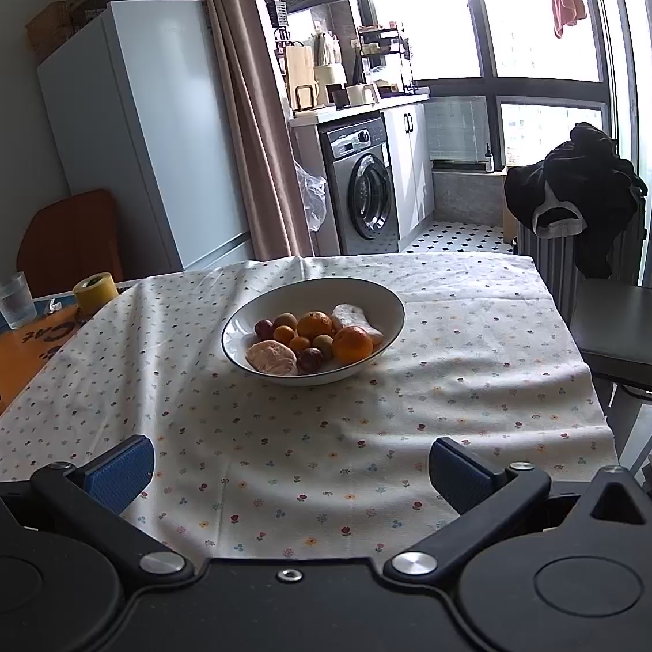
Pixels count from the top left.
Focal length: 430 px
> Moving the yellow tape roll seen at <93, 292> toward the bowl seen at <384, 308>: is that a move to the left or to the right in this view?
(A) right (B) left
A
> Relative to the large orange seen at <352, 344>, is the washing machine seen at <355, 150> closer to or farther from the camera?
(A) closer (B) farther
B
> I need the tall white fridge seen at <131, 90> at the bowl seen at <384, 308>. Do I move it left or right in the picture?
(A) right (B) left
A
> Which way, left or right, should the washing machine seen at <355, 150> be dragged across the image to reach the tall white fridge seen at <131, 90>?
(A) left (B) right
A
> To drag the tall white fridge seen at <131, 90> across to the bowl seen at <384, 308>, does it go up or down in the image?
(A) down (B) up
A
> Is the large orange seen at <352, 344> too wide relative to a 2.6 cm gripper opening?
(A) Yes (B) No
A
